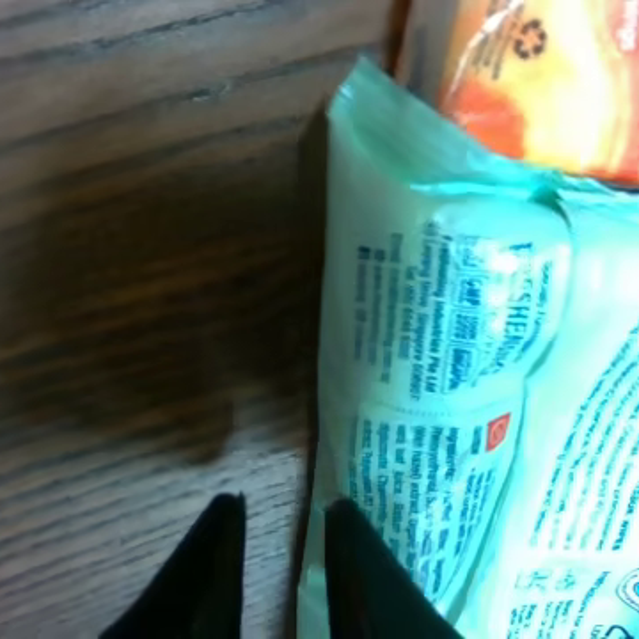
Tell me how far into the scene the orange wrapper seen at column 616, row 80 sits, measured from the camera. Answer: 3.2 inches
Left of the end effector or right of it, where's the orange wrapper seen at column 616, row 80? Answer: right
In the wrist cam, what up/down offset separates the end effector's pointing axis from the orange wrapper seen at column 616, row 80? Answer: up: 2.7 inches
